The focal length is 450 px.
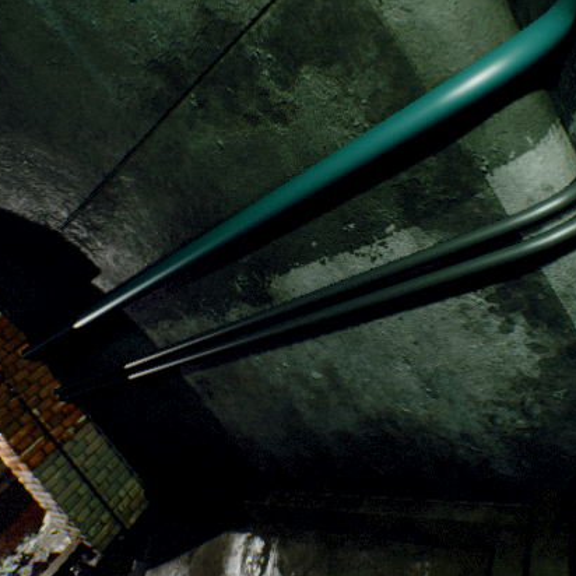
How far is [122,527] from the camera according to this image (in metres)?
4.86

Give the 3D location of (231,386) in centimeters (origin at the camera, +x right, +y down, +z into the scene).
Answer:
(-40, 66, 314)

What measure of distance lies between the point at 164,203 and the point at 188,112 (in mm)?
606

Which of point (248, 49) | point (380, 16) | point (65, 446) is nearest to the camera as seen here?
point (380, 16)

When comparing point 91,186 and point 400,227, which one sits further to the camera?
point 91,186

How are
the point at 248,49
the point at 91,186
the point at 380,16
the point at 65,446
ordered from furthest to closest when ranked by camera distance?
the point at 65,446 → the point at 91,186 → the point at 248,49 → the point at 380,16

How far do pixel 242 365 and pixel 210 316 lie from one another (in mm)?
392

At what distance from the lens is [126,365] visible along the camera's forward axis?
11.5 feet

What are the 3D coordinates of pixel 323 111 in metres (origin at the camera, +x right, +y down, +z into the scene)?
(0.13, -0.68, 1.66)

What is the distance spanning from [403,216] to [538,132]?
539 mm

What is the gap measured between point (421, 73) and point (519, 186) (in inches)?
20.1

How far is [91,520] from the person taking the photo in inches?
184

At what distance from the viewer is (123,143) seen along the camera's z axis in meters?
2.17

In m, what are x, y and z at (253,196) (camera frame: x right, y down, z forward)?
(-0.17, -0.44, 2.08)

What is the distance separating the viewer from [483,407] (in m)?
2.16

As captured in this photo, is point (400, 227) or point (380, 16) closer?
point (380, 16)

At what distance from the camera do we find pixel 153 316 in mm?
3125

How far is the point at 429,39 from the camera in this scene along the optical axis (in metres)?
1.37

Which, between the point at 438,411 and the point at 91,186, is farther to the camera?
the point at 91,186

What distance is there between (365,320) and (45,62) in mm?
1902

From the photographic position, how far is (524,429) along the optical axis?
212 cm

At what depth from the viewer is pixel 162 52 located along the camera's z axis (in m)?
1.72

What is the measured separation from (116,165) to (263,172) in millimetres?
889
